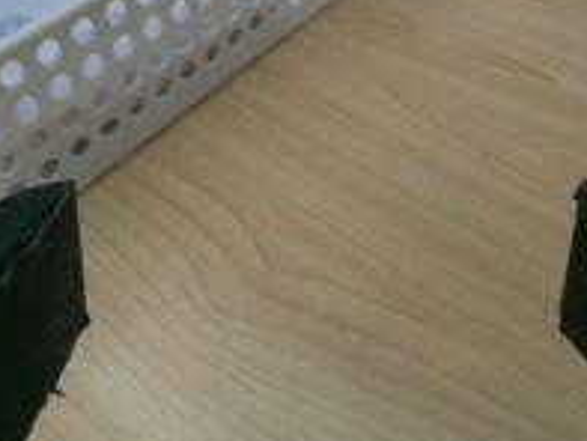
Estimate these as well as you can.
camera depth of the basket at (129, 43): 23.8 centimetres
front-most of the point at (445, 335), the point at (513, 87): the point at (445, 335)
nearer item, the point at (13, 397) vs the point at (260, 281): the point at (13, 397)
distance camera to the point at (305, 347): 21.5 centimetres
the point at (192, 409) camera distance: 20.3 centimetres
